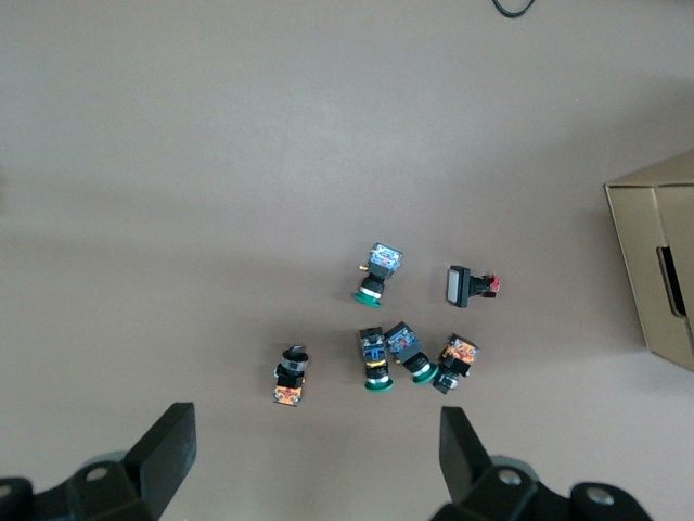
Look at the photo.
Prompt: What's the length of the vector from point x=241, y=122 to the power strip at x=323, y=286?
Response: I'd need a view that shows the power strip, and this one doesn't.

